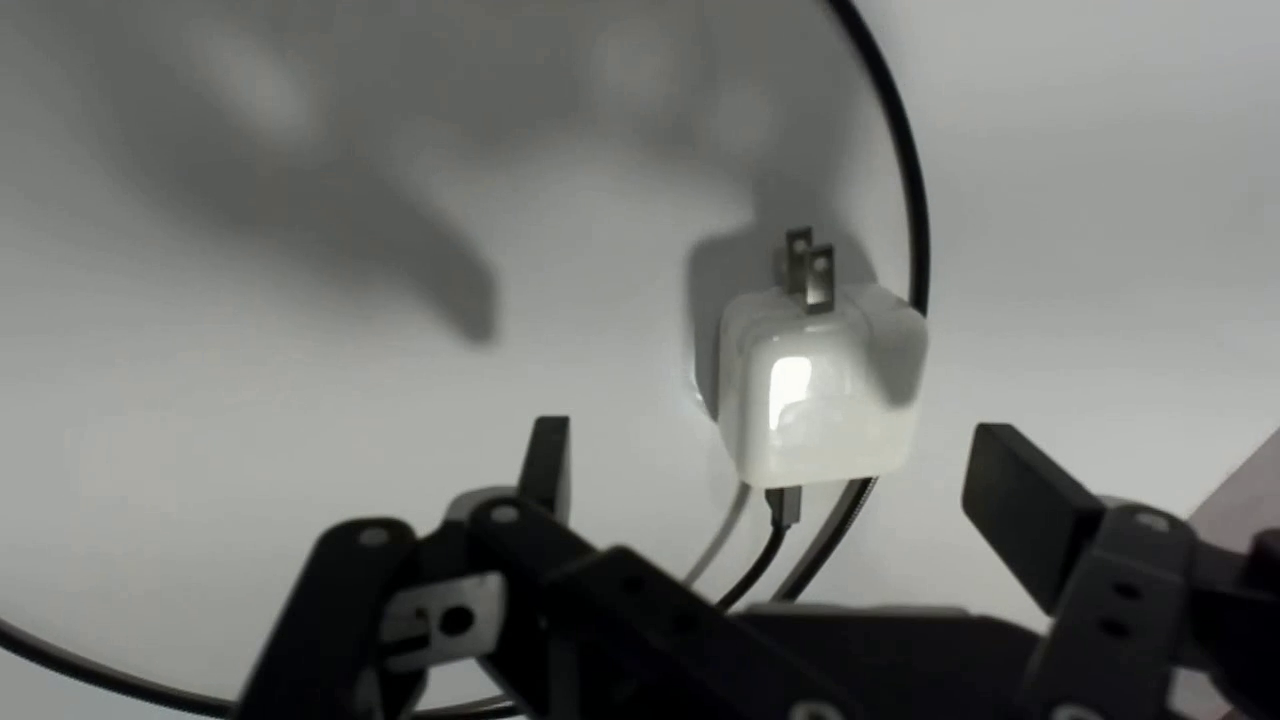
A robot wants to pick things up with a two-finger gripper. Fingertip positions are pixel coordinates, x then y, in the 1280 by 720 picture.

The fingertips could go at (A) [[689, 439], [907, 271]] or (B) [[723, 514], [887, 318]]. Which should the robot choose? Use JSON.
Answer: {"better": "A", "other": "finger_hits_object"}

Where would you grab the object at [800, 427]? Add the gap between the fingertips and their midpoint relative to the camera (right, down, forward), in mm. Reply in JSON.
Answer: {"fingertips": [[643, 402], [956, 348]], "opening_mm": 89, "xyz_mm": [44, 3, 200]}

